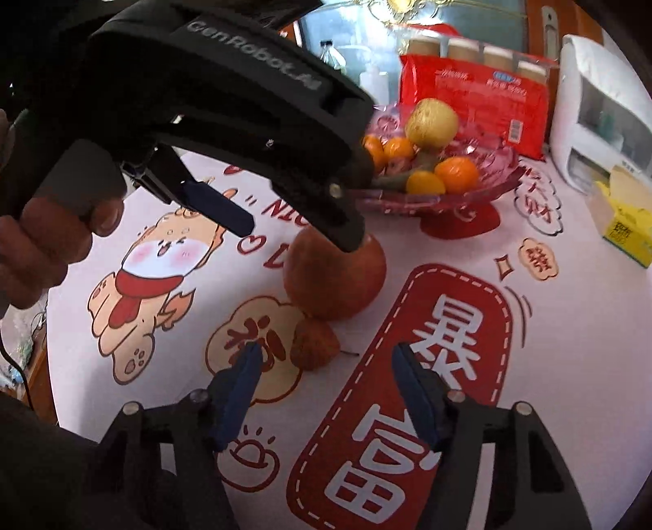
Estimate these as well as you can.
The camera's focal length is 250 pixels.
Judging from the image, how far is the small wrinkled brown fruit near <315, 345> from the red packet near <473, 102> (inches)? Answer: 17.4 in.
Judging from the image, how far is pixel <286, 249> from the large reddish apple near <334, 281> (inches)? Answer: 4.1 in.
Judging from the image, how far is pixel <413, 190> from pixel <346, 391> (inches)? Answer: 6.4 in.
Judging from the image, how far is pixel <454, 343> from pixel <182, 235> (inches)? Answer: 12.2 in.
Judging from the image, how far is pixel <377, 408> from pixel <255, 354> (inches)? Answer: 3.2 in.
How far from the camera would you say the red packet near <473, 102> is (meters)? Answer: 0.281 m.
